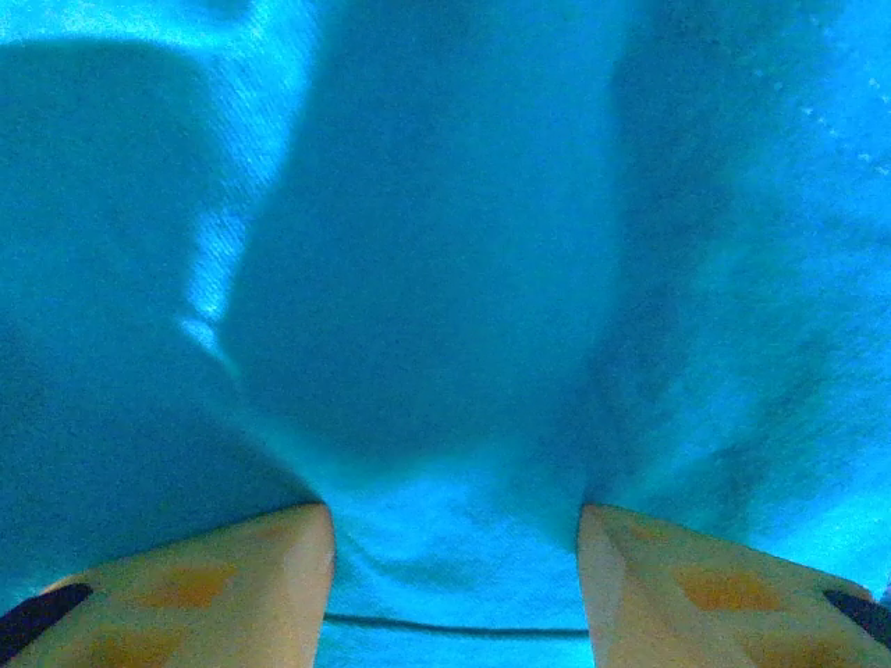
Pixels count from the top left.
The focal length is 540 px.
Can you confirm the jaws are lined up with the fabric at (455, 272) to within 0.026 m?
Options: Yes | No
No
